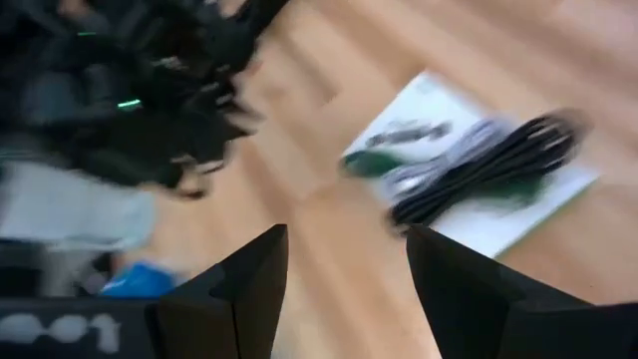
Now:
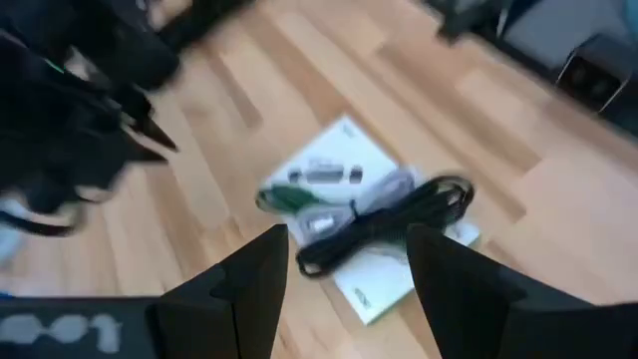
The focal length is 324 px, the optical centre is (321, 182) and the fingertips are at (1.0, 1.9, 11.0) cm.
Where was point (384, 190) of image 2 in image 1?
[470, 143]
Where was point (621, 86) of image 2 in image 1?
out of view
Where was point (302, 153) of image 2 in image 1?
[379, 116]
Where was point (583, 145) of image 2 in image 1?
out of view
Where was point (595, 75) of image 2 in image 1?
out of view
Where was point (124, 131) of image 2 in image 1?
[219, 114]
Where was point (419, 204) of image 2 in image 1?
[509, 154]
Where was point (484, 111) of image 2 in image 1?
[586, 39]
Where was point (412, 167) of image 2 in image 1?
[505, 112]
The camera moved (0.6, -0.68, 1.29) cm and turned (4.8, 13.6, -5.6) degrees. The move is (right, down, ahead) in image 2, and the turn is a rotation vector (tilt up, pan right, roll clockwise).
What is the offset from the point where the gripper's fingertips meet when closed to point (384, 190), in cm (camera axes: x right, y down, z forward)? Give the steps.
Same point in image 1: (470, 143)
Lens distortion: small
With the camera's turn undone = (470, 143) rotated by (-4.8, -13.6, 5.6) degrees = (386, 182)
Disparity in y = 182 - 190 = -8 px, too small to triangulate
Depth by eye ≈ 26.0 cm
Right of the camera = (x - centre x) × depth / focal length = (384 - 321) × 26.0 / 324 = 5.1 cm
Down from the camera = (y - centre y) × depth / focal length = (190 - 182) × 26.0 / 324 = 0.6 cm
Offset = (right, down, depth) - fingertips = (5.1, 0.6, 26.0) - (1.0, 1.9, 11.0) = (4.1, -1.3, 15.0) cm
Between the fingers? no
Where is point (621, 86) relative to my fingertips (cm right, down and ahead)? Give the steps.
Same point in image 1: out of view, so can't triangulate
Depth by eye ≈ 23.5 cm
Right of the camera ≈ 22.1 cm
Down from the camera ≈ -7.1 cm
Offset = (right, down, depth) - fingertips = (22.1, -7.1, 23.5) - (1.0, 1.9, 11.0) = (21.1, -9.0, 12.5) cm
Between the fingers? no
